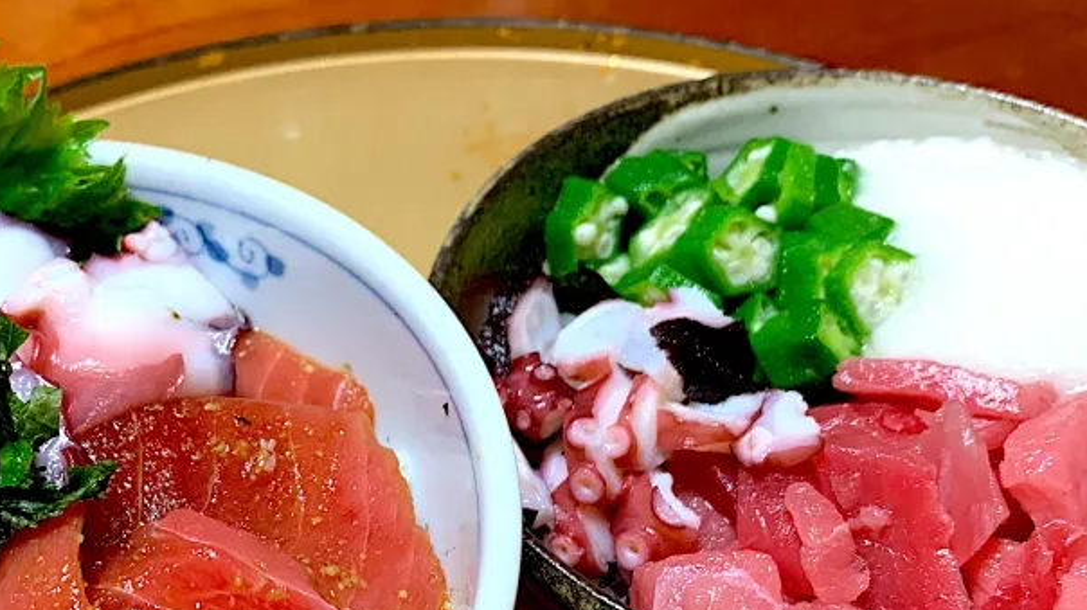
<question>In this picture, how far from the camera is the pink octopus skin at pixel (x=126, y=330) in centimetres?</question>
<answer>25.6 centimeters</answer>
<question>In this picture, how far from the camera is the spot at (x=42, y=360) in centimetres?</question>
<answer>25.4 centimeters</answer>
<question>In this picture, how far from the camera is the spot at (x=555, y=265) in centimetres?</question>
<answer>31.1 centimeters</answer>
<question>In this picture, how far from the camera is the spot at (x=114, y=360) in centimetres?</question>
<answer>25.4 centimeters</answer>
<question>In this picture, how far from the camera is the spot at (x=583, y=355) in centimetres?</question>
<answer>28.5 centimeters</answer>
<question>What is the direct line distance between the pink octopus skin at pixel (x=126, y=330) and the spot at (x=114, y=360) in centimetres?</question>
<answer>0.5 centimeters</answer>
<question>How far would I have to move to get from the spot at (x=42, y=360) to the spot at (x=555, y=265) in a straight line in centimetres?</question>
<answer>10.2 centimeters</answer>
